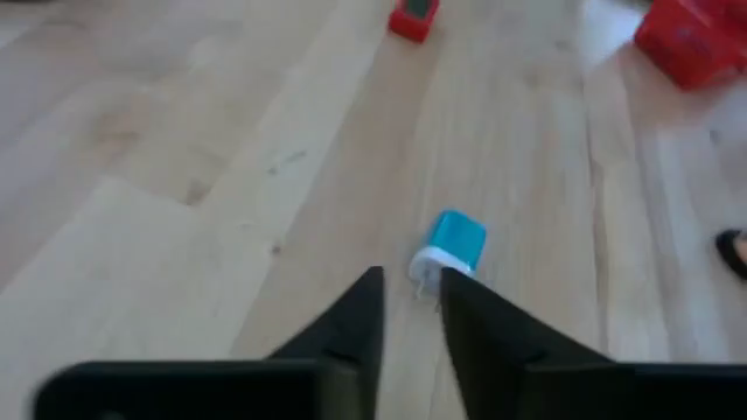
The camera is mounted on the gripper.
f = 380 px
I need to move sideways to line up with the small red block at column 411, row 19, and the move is 1.7 cm to the right.
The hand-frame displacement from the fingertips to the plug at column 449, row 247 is 2.6 cm to the right, 2.4 cm down and 7.2 cm forward.
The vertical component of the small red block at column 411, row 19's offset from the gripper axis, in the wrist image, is 10.0 cm up.
